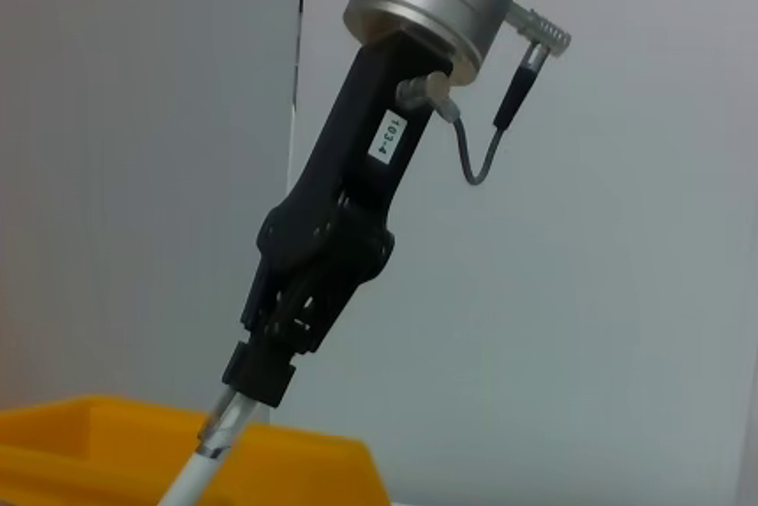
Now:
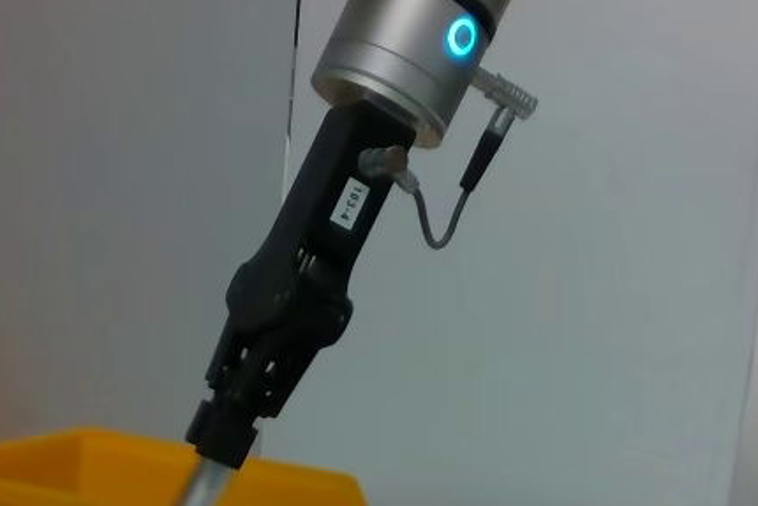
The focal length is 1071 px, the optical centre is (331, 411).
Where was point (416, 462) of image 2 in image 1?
[426, 430]
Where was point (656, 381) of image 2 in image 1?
[668, 346]
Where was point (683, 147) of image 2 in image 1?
[696, 107]
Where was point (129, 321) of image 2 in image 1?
[136, 288]
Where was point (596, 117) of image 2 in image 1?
[608, 77]
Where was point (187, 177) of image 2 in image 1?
[193, 141]
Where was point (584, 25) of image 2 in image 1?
out of view
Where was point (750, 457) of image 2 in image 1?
out of view
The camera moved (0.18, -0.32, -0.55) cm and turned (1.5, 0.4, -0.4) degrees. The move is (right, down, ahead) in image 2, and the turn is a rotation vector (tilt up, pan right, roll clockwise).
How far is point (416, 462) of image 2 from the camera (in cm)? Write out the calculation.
Same point in image 1: (426, 430)
Lens distortion: small
With the camera's turn undone = (426, 430) rotated by (-1.5, -0.4, 0.4) degrees = (418, 459)
Disparity in y = 459 - 462 = -3 px, too small to triangulate
Depth ≈ 95.1 cm
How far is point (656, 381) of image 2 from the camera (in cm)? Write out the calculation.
Same point in image 1: (668, 346)
Lens distortion: small
With the camera's turn undone = (668, 346) rotated by (-1.5, -0.4, 0.4) degrees = (660, 377)
Disparity in x = 660 - 656 = 4 px, too small to triangulate
Depth ≈ 86.8 cm
